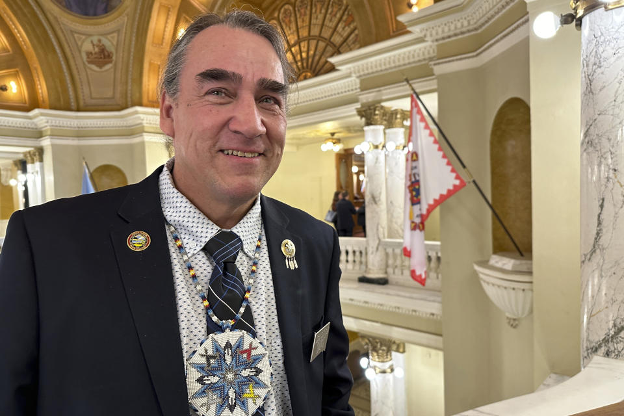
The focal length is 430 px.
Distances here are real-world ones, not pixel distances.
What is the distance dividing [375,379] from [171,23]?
422 inches

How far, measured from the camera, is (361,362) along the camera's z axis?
8.30 m

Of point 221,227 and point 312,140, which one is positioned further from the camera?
point 312,140

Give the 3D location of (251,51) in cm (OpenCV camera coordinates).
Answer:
(-17, -43, 116)

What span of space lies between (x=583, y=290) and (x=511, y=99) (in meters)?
3.09

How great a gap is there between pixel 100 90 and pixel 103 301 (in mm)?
13934

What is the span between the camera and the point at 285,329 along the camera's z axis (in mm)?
1253

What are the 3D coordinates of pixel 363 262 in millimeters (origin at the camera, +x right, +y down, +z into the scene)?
(997, 1059, 8219)

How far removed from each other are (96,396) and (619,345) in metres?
2.57

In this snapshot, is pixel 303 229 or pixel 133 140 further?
pixel 133 140

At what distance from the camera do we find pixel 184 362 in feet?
3.56

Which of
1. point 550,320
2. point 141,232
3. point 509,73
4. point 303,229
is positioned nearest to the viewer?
point 141,232

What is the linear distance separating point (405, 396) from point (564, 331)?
225 inches

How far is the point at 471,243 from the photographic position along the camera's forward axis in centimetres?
552

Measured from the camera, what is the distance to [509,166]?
529 centimetres

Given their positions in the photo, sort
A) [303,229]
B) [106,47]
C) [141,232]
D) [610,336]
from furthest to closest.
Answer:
[106,47]
[610,336]
[303,229]
[141,232]

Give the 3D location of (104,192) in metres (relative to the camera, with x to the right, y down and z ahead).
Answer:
(-0.62, -0.05, 1.28)

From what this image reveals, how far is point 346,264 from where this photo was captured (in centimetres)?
846

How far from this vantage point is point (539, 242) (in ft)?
12.3

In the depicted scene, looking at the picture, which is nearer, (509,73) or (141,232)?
(141,232)

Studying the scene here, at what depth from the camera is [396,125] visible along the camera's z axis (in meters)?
7.80

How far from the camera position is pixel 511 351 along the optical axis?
4.95 metres

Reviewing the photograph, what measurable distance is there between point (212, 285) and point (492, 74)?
4.98 m
